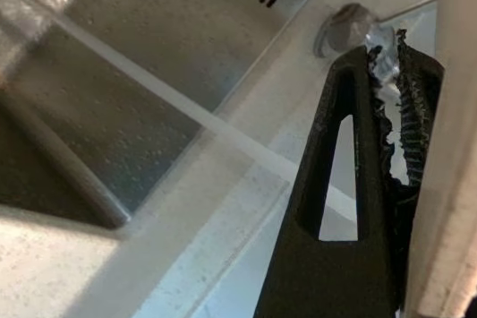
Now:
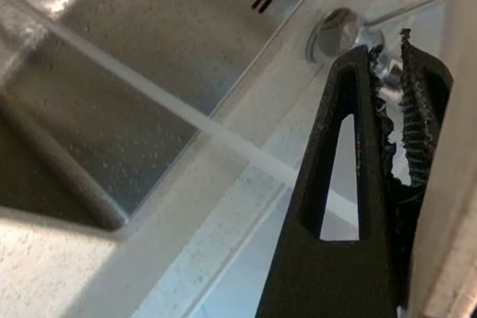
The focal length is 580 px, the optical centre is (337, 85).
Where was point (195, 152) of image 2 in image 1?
[200, 150]
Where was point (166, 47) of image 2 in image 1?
[172, 41]
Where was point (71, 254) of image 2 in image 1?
[71, 253]
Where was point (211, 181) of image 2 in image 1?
[216, 179]
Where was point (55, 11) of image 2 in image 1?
[58, 2]
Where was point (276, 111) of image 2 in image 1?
[284, 108]
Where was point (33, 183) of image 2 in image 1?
[34, 179]
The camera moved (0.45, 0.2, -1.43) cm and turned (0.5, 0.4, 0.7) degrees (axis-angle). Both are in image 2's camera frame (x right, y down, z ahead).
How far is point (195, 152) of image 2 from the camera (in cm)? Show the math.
Same point in image 1: (200, 150)
Lens distortion: small
Corrected for the turn = (200, 150) rotated by (-0.5, -0.4, -0.7) degrees = (196, 157)
Disparity in y = 157 - 152 = 5 px, too small to triangulate
Depth: about 50.7 cm
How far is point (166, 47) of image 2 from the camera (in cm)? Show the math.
Same point in image 1: (172, 41)
Lens distortion: small
Corrected for the turn = (172, 41) rotated by (-0.5, -0.4, -0.7) degrees = (167, 48)
Disparity in x = 167 - 166 = 1 px, too small to triangulate
Depth: about 53.9 cm
